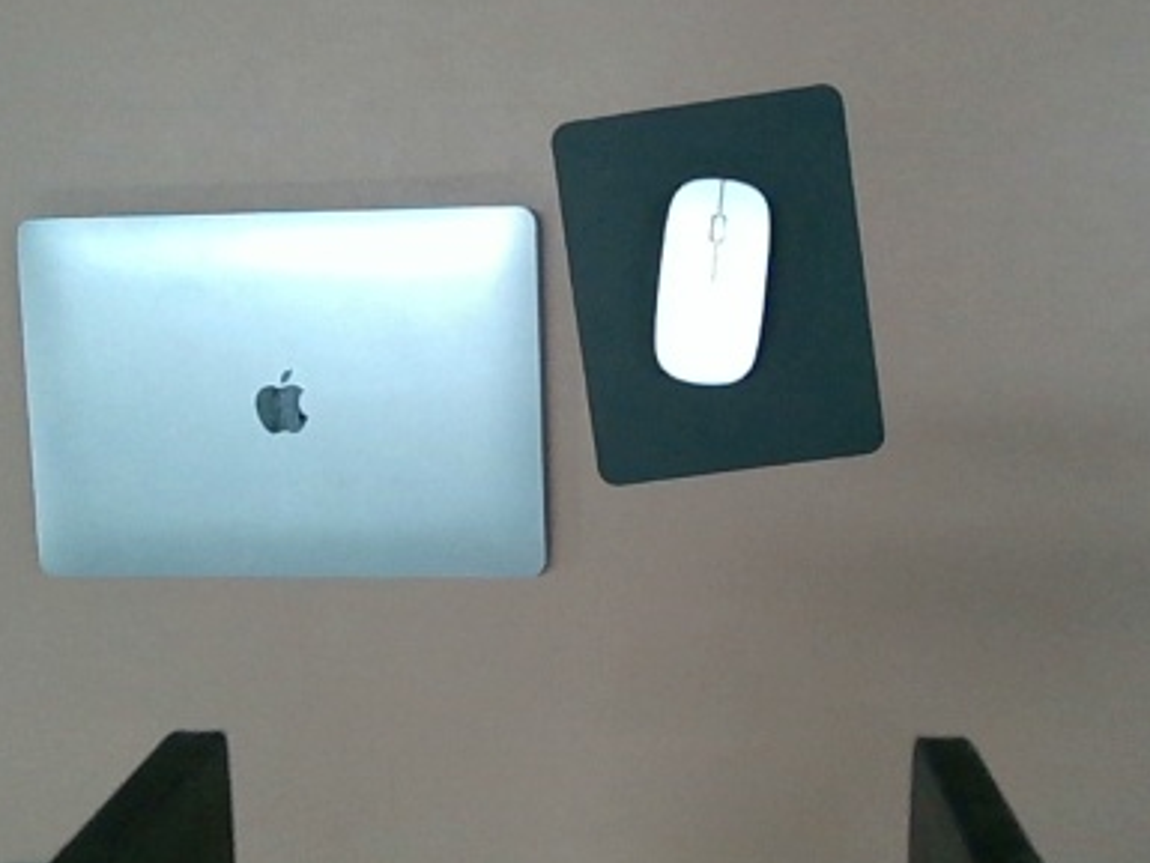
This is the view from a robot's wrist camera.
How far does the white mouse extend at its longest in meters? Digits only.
0.114
